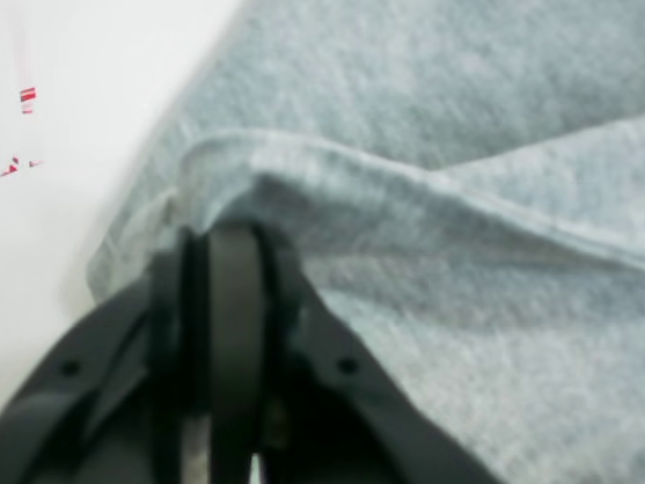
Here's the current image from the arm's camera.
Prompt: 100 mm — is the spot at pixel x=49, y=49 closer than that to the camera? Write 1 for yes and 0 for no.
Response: 0

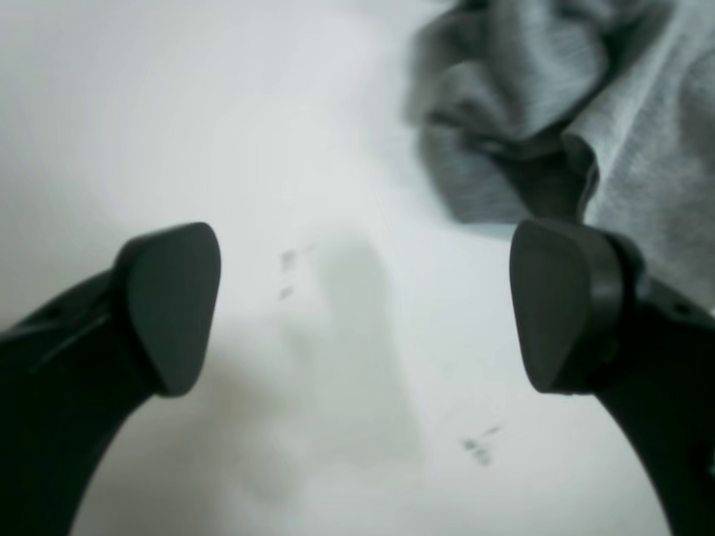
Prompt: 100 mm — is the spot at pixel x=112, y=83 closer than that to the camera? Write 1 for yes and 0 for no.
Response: 0

